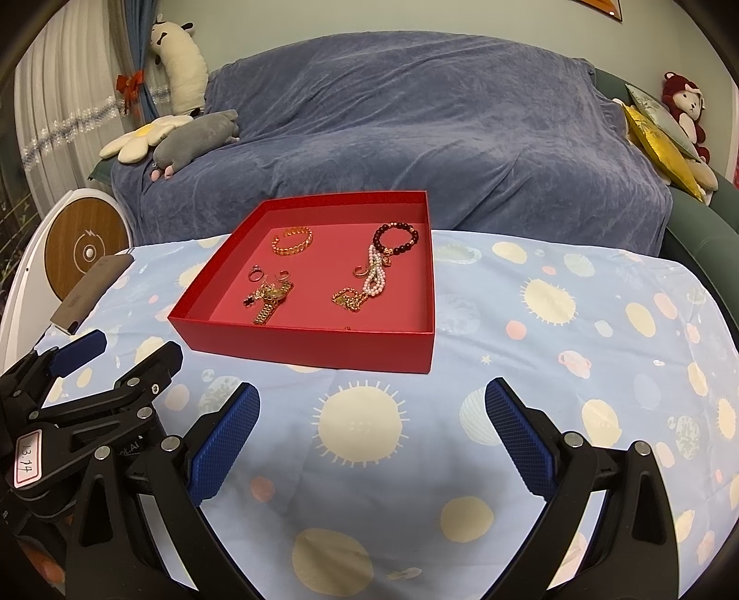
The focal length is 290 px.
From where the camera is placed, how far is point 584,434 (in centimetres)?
15.3

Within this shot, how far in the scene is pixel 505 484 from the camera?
145 mm

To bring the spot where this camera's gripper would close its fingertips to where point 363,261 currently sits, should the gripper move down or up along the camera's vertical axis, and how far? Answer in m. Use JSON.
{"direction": "up", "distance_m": 0.080}

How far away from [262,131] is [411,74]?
687mm

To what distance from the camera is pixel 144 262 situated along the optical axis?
39.4cm

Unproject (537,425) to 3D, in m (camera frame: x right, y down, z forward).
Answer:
(0.050, 0.038, 0.069)

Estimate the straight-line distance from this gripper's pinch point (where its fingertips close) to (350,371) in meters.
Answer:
0.097

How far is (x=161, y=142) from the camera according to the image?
817 millimetres

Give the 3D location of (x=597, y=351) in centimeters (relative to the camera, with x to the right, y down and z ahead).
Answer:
(21.8, 5.0, 20.5)

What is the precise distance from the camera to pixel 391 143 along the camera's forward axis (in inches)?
28.52

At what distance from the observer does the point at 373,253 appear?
0.315 m

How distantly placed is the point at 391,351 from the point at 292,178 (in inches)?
28.41

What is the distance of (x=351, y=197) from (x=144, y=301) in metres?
0.334

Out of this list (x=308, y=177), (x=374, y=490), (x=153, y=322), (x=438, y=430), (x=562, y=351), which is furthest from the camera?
(x=308, y=177)

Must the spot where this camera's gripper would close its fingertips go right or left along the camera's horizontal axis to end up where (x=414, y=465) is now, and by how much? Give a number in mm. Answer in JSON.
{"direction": "right", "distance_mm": 28}

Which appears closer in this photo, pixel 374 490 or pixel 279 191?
pixel 374 490

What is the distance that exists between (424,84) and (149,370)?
1.204 meters

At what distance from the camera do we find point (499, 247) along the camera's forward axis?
33.4 centimetres

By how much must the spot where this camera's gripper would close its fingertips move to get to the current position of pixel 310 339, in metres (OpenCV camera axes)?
(-0.044, -0.008, 0.072)

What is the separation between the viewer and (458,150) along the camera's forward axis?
2.233 ft

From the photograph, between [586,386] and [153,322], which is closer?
[586,386]

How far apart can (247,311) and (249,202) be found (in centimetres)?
66.0

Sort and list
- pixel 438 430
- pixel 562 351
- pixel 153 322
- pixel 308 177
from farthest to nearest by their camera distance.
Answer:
pixel 308 177 > pixel 153 322 > pixel 562 351 > pixel 438 430

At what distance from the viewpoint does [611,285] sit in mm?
264

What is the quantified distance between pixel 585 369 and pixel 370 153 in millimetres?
722

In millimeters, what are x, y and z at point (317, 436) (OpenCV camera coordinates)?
(-38, 98, 185)
